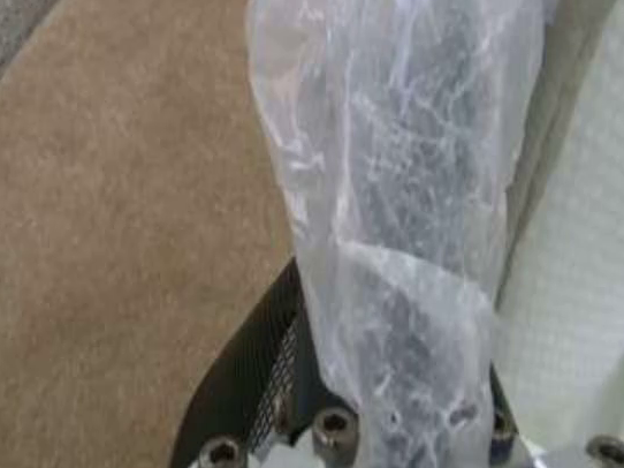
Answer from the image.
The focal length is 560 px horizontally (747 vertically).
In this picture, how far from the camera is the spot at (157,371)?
39 cm
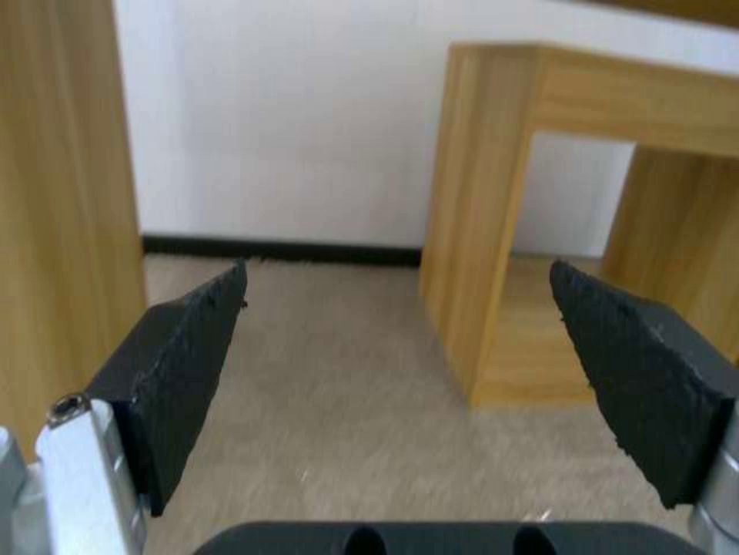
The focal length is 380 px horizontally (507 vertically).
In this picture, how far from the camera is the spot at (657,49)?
103 cm
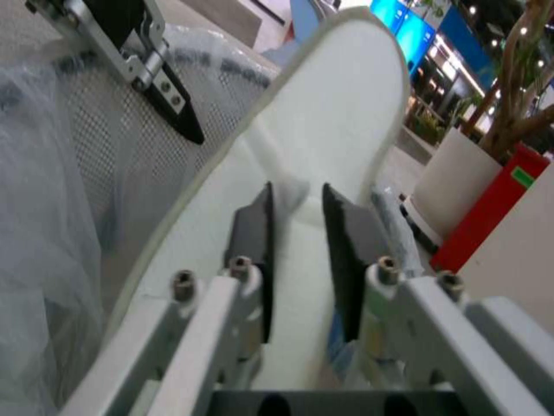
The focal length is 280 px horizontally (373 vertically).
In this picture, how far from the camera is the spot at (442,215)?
147 cm
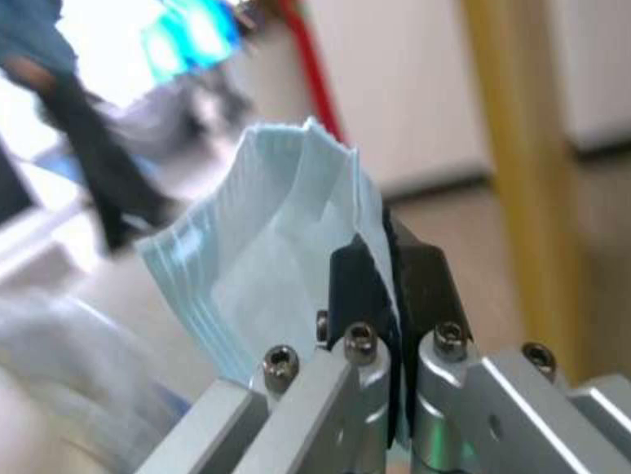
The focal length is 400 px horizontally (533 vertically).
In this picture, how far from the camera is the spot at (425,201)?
105 cm
